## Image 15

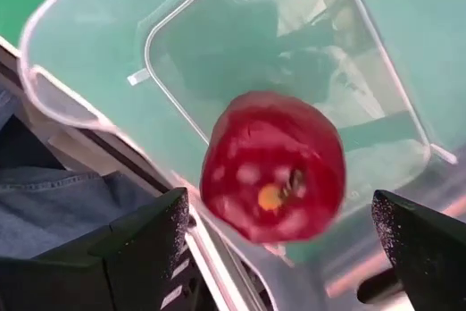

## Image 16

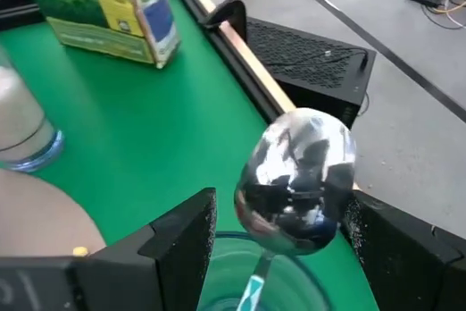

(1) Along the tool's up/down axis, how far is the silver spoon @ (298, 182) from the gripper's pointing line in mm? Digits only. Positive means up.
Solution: 11
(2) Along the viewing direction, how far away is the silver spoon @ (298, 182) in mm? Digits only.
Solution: 99
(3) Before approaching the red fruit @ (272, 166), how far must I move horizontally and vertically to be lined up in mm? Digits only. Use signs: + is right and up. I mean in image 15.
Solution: [-4, 13]
